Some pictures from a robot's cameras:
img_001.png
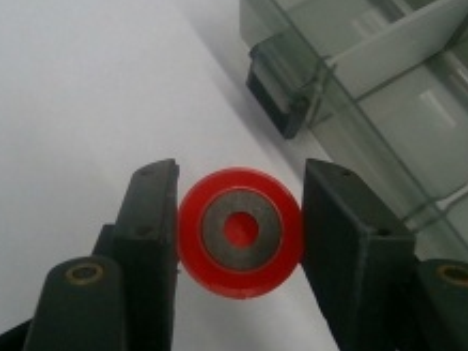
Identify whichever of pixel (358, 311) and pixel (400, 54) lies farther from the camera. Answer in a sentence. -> Checking pixel (358, 311) against pixel (400, 54), the farther from the camera turns out to be pixel (400, 54).
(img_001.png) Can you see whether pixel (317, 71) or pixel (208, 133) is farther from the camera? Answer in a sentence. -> Checking pixel (317, 71) against pixel (208, 133), the farther from the camera turns out to be pixel (208, 133).
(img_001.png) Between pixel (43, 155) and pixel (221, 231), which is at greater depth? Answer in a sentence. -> Given pixel (43, 155) and pixel (221, 231), the farther one from the lens is pixel (43, 155).
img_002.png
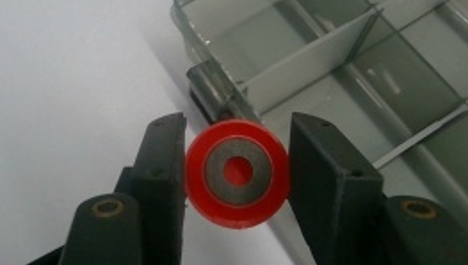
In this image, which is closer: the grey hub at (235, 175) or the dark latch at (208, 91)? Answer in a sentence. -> Out of the grey hub at (235, 175) and the dark latch at (208, 91), closest to the camera is the grey hub.
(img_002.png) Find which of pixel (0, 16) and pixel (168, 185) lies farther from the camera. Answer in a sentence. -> Of pixel (0, 16) and pixel (168, 185), the one farther from the camera is pixel (0, 16).
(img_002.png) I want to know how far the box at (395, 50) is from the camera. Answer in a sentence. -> The camera's distance to the box at (395, 50) comes out to 15.5 cm.
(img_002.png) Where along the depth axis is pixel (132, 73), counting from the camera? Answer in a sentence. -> The picture puts pixel (132, 73) at a depth of 18.7 cm.
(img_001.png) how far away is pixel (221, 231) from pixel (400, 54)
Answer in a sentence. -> The estimated distance from pixel (221, 231) to pixel (400, 54) is 10.5 cm.
